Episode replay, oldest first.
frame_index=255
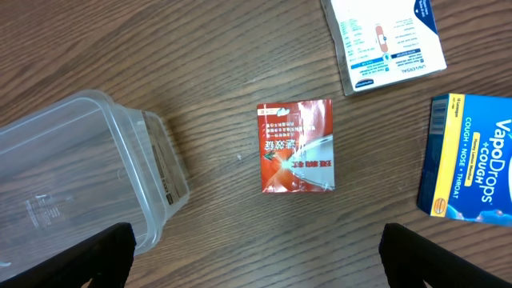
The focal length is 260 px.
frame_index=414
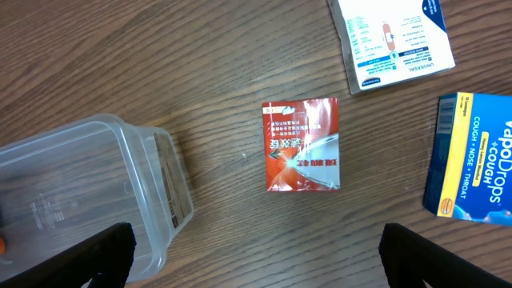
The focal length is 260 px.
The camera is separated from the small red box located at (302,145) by 244 millimetres.
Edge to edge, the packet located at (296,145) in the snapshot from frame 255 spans 69 millimetres.
